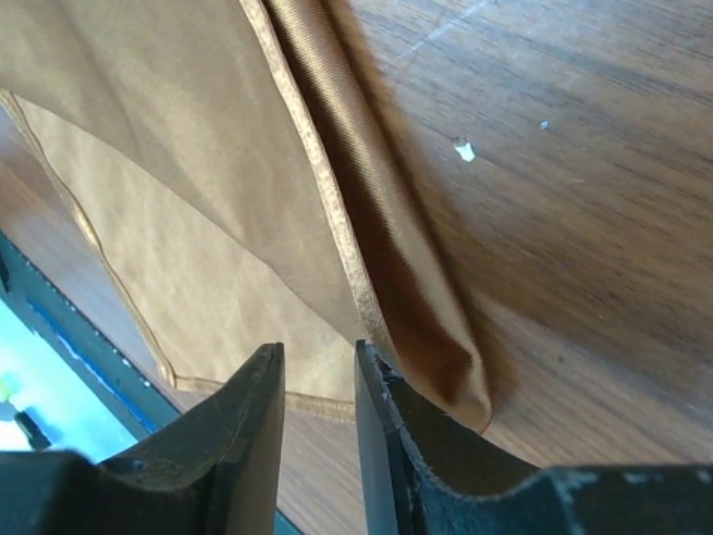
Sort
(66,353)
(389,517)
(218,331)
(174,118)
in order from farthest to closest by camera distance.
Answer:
(66,353)
(218,331)
(174,118)
(389,517)

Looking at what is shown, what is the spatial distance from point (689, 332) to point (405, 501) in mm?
92

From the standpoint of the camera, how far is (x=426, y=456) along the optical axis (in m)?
0.077

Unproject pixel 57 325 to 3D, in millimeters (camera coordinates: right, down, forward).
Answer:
(-256, 49, 486)

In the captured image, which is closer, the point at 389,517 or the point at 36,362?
the point at 389,517

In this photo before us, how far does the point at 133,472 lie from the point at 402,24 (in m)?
0.112

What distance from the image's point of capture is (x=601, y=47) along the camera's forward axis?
0.112m

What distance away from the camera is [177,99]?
0.205m

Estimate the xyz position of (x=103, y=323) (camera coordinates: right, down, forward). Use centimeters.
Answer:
(-17.9, 4.0, 40.6)

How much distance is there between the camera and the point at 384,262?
17.3 cm

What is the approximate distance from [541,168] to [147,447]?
3.89 inches

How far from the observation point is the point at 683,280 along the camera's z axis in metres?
0.124

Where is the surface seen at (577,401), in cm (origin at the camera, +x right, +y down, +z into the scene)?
(5.9, 3.6, 15.8)

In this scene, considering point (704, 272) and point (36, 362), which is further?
point (36, 362)

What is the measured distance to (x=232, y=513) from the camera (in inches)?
2.72

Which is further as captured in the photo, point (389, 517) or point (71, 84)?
point (71, 84)

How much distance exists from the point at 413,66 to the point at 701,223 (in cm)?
7.0

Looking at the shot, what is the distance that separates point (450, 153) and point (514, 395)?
0.074m

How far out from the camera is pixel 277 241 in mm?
206

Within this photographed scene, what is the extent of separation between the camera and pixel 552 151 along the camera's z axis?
128 millimetres

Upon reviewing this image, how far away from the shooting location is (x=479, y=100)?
5.27 inches

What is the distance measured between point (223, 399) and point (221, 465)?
0.029m

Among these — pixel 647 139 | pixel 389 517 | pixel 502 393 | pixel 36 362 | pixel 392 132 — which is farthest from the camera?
pixel 36 362
